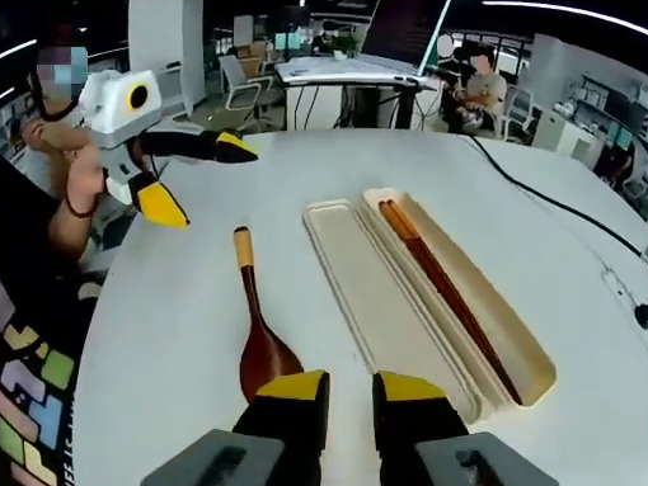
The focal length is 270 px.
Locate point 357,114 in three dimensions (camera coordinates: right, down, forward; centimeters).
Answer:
(27.7, -115.3, 219.5)

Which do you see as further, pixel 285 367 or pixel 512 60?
pixel 512 60

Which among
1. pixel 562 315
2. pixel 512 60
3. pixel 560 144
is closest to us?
pixel 562 315

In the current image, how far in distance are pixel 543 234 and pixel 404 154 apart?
251mm

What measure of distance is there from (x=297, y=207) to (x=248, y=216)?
54 millimetres

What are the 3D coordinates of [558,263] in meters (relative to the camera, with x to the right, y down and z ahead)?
(0.271, 0.021, 0.223)

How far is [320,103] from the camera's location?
1.680 meters

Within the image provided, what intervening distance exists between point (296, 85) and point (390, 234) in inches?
12.36

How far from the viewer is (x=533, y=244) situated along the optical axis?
246 millimetres

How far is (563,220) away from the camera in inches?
11.50

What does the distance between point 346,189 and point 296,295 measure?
16.2 cm

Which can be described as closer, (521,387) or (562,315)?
(521,387)

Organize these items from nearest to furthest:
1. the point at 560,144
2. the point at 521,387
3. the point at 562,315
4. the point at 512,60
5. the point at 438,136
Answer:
the point at 521,387, the point at 562,315, the point at 438,136, the point at 560,144, the point at 512,60

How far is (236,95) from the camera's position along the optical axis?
2.253 metres

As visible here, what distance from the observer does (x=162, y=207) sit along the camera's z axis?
0.175m

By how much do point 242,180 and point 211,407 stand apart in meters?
0.275

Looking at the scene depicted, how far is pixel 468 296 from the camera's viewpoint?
0.189 meters

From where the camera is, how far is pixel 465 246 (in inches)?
9.53

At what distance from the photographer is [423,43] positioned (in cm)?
36.6

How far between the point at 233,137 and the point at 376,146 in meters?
0.254

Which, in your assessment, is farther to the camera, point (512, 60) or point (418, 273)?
point (512, 60)

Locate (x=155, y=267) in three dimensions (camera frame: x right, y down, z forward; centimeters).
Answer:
(-16.2, 2.1, 22.0)

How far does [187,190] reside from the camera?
12.65 inches
